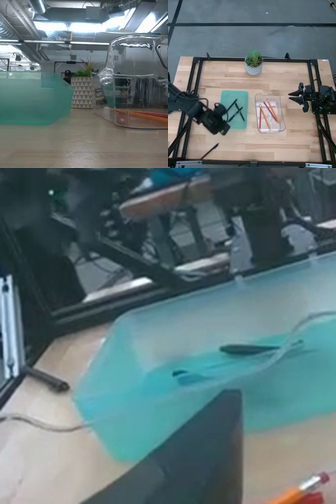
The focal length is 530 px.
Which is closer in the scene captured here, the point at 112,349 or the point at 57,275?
the point at 112,349

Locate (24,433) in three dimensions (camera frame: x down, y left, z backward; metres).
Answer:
(0.100, 0.142, -0.562)

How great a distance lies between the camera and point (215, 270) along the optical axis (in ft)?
2.571

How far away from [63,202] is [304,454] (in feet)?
1.004

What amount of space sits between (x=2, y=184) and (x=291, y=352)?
0.298 m

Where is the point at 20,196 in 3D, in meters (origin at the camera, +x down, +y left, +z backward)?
(-0.123, 0.127, -0.489)

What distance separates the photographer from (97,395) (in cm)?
43.9

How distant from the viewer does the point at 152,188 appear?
1896 mm

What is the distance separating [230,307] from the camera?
559 millimetres

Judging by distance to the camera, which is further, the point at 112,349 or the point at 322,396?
the point at 112,349

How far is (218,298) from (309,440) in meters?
0.223

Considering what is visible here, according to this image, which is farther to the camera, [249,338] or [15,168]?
[249,338]

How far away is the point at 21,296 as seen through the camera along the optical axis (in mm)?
802

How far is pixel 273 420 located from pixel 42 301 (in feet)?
1.639

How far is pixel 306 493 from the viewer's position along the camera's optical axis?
12.29 inches

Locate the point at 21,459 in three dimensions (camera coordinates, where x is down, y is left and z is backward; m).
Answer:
(0.115, 0.133, -0.514)

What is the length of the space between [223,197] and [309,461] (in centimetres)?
41.9

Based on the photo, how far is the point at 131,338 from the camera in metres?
0.557

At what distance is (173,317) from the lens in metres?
0.569

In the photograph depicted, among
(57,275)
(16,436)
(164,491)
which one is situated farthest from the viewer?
(57,275)

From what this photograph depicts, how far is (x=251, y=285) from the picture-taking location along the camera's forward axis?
0.549 m

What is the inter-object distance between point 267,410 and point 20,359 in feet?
1.468

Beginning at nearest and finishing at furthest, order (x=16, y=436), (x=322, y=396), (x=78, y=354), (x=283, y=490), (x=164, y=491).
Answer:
(x=164, y=491) → (x=283, y=490) → (x=322, y=396) → (x=16, y=436) → (x=78, y=354)
